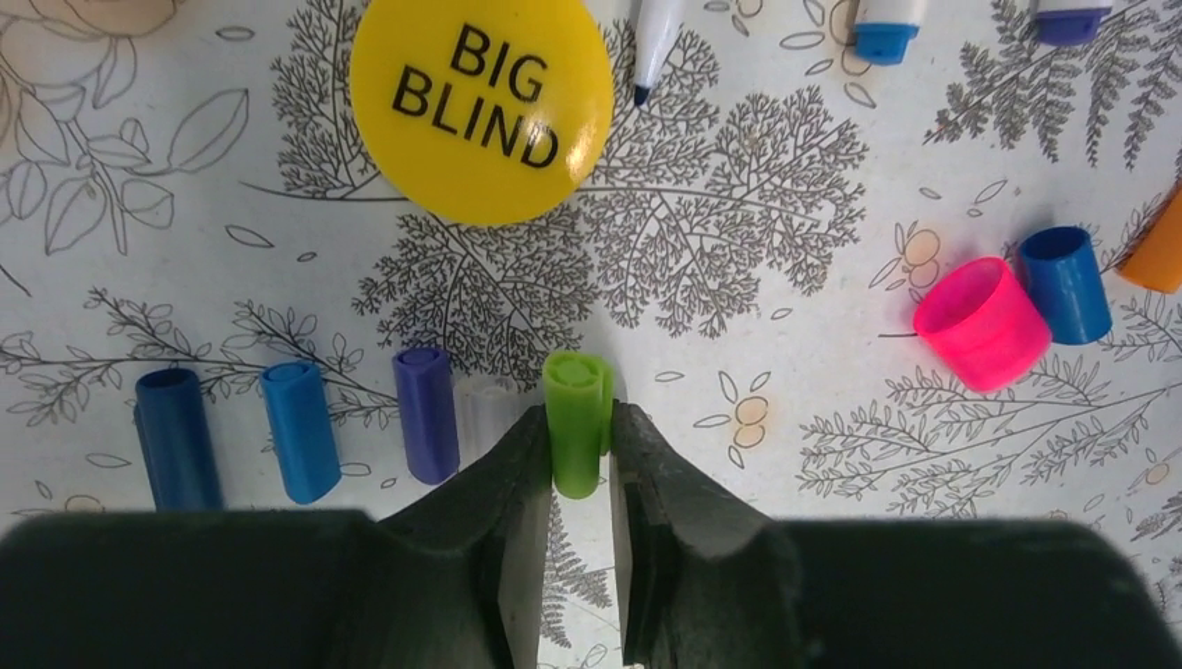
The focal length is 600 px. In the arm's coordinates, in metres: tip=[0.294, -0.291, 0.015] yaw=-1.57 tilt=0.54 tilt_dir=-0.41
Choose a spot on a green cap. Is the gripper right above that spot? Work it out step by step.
Green cap: pixel (576, 375)
Spot straight below the gripper: (585, 416)
Error right in the image ≈ -0.006 m
Error up in the image ≈ 0.021 m
Image right, in the arm's axes = (cos(yaw), sin(yaw)) = (cos(-1.57), sin(-1.57)) = (0.001, -1.000)
Image up, in the arm's axes = (-sin(yaw), cos(yaw)) = (1.000, 0.001)
Move = error right * image right + error up * image up = -0.006 * (0.001, -1.000) + 0.021 * (1.000, 0.001) = (0.021, 0.006) m
Goal = tip + move = (0.294, -0.291) + (0.021, 0.006) = (0.315, -0.285) m
Length of the move = sqrt(0.021^2 + 0.006^2) = 0.022 m
Lined up (within 0.02 m)? 0.022 >= 0.02, so no
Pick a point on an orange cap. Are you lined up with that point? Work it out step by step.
Orange cap: pixel (1150, 268)
Spot straight below the gripper: (585, 416)
Error right in the image ≈ 0.161 m
Error up in the image ≈ 0.030 m
Image right, in the arm's axes = (cos(yaw), sin(yaw)) = (cos(-1.57), sin(-1.57)) = (0.001, -1.000)
Image up, in the arm's axes = (-sin(yaw), cos(yaw)) = (1.000, 0.001)
Move = error right * image right + error up * image up = 0.161 * (0.001, -1.000) + 0.030 * (1.000, 0.001) = (0.030, -0.161) m
Goal = tip + move = (0.294, -0.291) + (0.030, -0.161) = (0.324, -0.452) m
Length of the move = sqrt(0.030^2 + (-0.161)^2) = 0.164 m
Lined up (within 0.02 m)? 0.164 >= 0.02, so no
